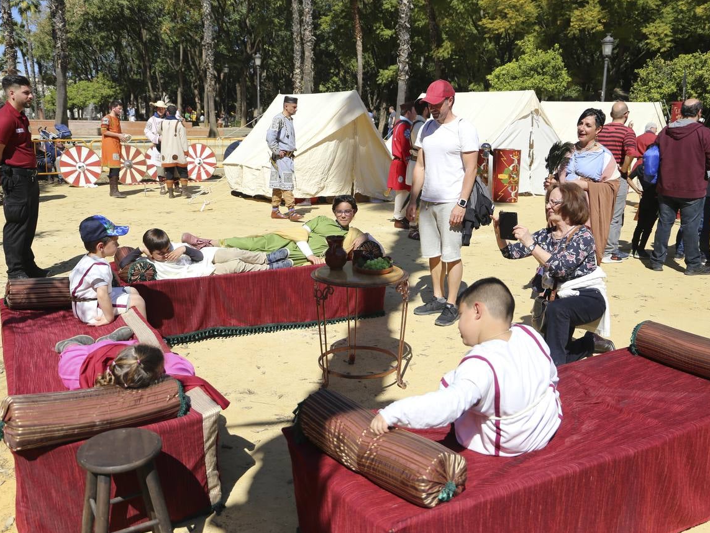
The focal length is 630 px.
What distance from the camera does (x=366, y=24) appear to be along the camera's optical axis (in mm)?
35700

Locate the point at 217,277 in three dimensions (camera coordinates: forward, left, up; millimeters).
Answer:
(5483, 1200, -92)

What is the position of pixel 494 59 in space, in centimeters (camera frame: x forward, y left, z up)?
(3374, -756, 1117)

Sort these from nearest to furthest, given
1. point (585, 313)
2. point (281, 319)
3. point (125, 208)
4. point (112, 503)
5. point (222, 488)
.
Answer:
point (112, 503) → point (222, 488) → point (585, 313) → point (281, 319) → point (125, 208)

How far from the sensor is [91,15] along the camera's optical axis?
122 feet

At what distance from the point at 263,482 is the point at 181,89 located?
4377 centimetres

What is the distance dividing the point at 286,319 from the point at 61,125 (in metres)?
14.6

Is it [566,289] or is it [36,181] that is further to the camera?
[36,181]

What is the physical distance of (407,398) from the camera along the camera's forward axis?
7.76 ft

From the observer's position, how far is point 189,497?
3135mm

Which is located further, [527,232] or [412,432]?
[527,232]

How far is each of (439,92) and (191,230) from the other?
5592 mm

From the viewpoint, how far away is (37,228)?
392 inches

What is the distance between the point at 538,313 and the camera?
4.67 metres

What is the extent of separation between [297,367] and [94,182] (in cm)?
1123

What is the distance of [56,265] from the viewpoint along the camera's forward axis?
7741mm

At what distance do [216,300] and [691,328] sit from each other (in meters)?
4.41

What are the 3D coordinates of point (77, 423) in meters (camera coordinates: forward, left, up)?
(2.81, 1.23, -0.70)

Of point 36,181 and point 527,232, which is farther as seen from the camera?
point 36,181

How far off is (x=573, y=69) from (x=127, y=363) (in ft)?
107

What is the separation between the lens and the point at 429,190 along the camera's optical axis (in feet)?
18.5

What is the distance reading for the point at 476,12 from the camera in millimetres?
31645

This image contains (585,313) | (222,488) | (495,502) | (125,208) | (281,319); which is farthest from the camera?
(125,208)
